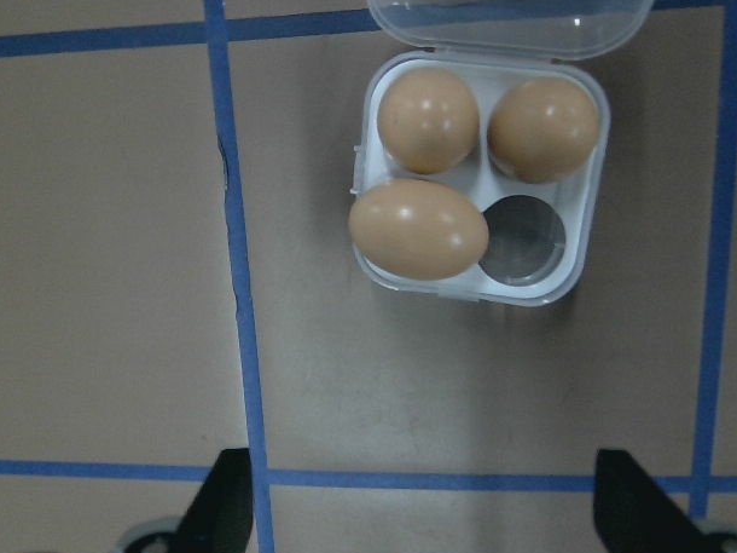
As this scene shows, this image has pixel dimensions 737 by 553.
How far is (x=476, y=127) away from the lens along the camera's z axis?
0.728 ft

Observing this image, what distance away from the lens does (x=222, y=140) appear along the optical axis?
0.927 ft

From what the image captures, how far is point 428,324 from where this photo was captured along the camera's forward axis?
291mm

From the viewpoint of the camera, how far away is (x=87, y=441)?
0.33 meters

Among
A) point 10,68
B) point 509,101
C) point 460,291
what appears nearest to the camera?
point 509,101

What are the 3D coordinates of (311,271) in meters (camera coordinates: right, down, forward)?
(-0.030, -0.003, 0.292)

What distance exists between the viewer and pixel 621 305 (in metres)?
0.28

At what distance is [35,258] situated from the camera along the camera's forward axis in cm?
30.7

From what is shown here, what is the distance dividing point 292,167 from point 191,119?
5.7 centimetres

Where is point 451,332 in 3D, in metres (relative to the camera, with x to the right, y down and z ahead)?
(0.043, 0.029, 0.290)

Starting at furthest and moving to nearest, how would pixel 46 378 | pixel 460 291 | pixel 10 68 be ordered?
pixel 46 378, pixel 10 68, pixel 460 291

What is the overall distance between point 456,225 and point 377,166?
4.9 cm

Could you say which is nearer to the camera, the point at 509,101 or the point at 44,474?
the point at 509,101

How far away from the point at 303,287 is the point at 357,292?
0.03m

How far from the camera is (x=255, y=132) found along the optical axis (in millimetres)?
280

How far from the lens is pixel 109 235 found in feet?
0.98

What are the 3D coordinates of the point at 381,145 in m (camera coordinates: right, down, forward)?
(0.005, -0.057, 0.243)

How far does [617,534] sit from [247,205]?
223 mm

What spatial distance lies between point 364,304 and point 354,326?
1.3cm

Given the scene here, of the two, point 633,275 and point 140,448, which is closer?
point 633,275

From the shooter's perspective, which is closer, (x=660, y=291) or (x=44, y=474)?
(x=660, y=291)

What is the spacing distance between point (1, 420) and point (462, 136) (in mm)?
314

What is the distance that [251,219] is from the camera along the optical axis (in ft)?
0.95
